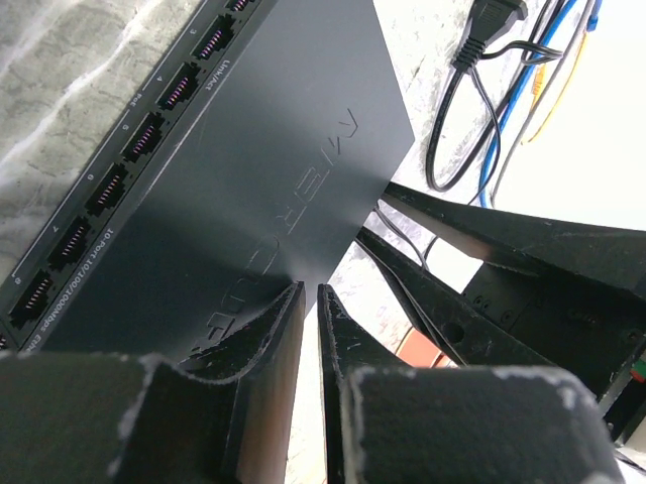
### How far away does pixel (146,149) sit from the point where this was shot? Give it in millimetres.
89 millimetres.

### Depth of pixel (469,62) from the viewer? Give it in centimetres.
22.4 centimetres.

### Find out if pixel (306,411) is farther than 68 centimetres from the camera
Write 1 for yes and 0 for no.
0

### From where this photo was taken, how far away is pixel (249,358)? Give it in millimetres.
87 millimetres.

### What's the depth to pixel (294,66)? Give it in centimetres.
10.2 centimetres.

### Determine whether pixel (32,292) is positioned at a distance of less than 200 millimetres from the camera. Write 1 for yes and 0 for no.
1

